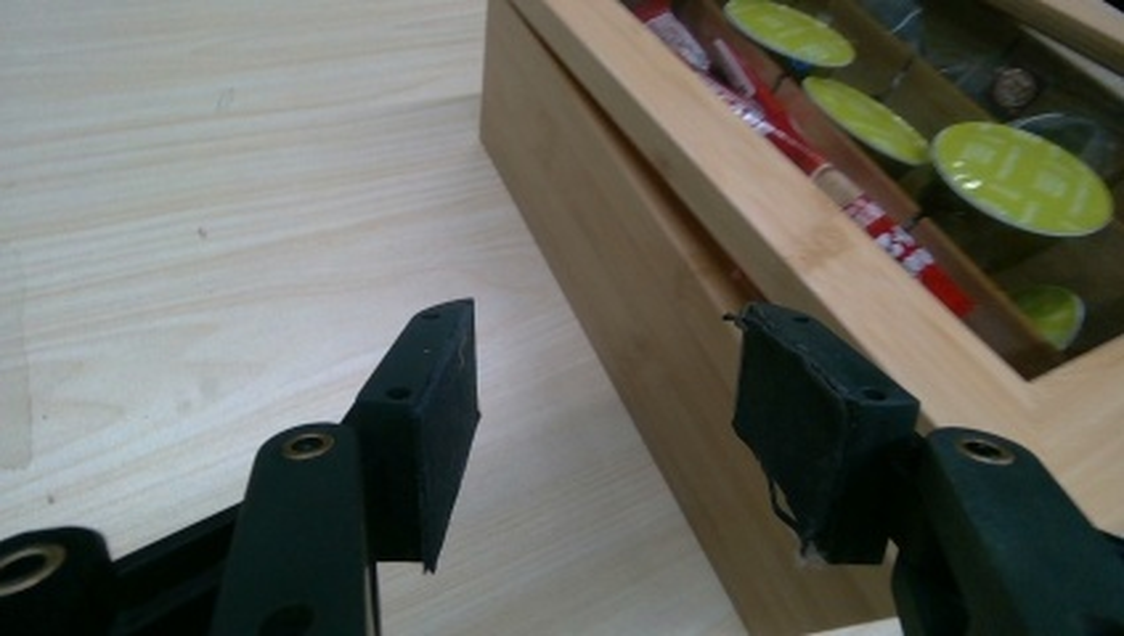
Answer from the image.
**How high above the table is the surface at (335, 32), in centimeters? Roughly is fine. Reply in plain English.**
Its height is 0 cm.

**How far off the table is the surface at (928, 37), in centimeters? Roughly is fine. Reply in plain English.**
Its height is 6 cm.

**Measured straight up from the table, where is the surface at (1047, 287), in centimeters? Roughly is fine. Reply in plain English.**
It's 5 cm up.

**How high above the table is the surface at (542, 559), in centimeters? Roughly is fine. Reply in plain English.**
It's 0 cm up.

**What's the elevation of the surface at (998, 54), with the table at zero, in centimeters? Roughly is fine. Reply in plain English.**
Its height is 7 cm.

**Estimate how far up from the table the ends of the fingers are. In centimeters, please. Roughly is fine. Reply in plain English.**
I'd estimate 9 cm.

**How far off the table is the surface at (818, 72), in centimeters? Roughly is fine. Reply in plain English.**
It's 7 cm up.

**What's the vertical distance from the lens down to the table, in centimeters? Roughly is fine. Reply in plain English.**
The camera is at 18 cm.

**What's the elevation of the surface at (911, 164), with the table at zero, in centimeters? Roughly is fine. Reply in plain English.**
Its height is 7 cm.

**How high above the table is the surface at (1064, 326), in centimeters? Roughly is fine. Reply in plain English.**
It's 6 cm up.

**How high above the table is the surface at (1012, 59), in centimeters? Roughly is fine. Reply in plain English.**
Its height is 7 cm.

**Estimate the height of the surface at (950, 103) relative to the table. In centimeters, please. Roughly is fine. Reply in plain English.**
Its height is 7 cm.

